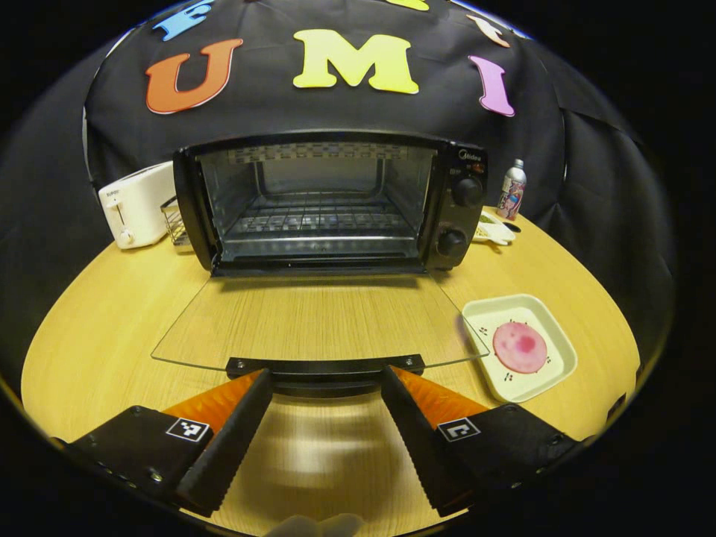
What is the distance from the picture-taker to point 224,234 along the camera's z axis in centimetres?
25.1

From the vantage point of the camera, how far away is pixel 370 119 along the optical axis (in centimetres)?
48.4

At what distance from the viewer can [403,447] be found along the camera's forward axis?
4.90 inches

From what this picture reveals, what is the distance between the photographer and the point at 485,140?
1.780ft

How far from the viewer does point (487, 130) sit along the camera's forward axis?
1.720ft

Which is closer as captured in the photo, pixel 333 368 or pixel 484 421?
pixel 484 421

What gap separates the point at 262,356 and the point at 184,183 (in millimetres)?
205

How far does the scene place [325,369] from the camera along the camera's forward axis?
144mm

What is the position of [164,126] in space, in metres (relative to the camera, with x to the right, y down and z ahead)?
(-0.486, -0.437, 0.352)

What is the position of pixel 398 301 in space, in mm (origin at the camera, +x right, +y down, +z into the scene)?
(44, 40, 252)

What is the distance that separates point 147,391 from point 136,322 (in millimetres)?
111

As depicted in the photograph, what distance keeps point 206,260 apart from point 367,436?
0.854 feet

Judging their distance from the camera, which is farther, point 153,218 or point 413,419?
point 153,218

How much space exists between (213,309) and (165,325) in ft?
0.214

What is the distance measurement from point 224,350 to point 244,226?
0.185m

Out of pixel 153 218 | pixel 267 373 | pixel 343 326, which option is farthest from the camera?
pixel 153 218

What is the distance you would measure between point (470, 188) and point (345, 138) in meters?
0.130

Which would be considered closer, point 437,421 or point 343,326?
point 437,421

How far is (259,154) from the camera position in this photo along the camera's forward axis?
0.183 metres

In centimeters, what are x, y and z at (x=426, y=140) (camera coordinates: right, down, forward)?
(6.8, -13.6, 18.8)

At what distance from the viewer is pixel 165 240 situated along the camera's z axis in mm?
335

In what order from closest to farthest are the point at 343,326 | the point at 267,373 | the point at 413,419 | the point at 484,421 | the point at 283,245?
the point at 484,421
the point at 413,419
the point at 267,373
the point at 343,326
the point at 283,245

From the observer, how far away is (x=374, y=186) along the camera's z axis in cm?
41.2
